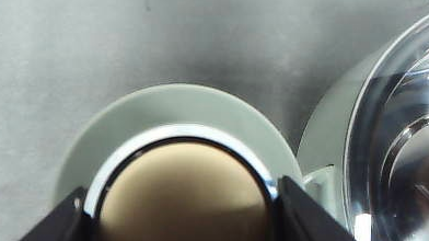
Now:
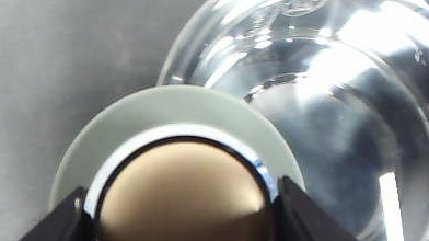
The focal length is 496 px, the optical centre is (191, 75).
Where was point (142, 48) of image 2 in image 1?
[303, 53]
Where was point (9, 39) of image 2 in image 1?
[177, 21]
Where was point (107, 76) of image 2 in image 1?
[265, 73]
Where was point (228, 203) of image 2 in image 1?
moved
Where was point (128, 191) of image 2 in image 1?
moved
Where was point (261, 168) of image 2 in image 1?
moved
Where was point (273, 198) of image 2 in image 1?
on the gripper
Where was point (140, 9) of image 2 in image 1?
[307, 13]
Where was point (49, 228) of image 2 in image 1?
on the gripper
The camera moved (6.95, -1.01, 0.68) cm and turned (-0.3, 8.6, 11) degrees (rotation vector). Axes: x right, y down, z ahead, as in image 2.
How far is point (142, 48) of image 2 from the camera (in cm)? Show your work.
Same point in image 1: (303, 53)
Lens distortion: small
Without the rotation = (303, 53) rotated by (0.3, -8.6, -11) degrees = (221, 37)
Shift in x = 221 - 142 = 79 px
Pixels from centre = 221 - 191 = 30 px
Depth = (focal length · move right - pixels from centre · move ahead) / shift = (496 · 6.95 - 30 · 0.68) / 79 = (3447.2 - 20.4) / 79 = 3426.8 / 79 = 43.4 cm
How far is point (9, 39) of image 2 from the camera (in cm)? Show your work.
Same point in image 1: (177, 21)
Lens distortion: small
Without the rotation = (177, 21) rotated by (0.3, -8.6, -11) degrees = (91, 28)
Shift in x = 91 - 9 = 82 px
Pixels from centre = 91 - 191 = -100 px
Depth = (focal length · move right - pixels from centre · move ahead) / shift = (496 · 6.95 - (-100) · 0.68) / 82 = (3447.2 - (-68)) / 82 = 3515.2 / 82 = 42.9 cm
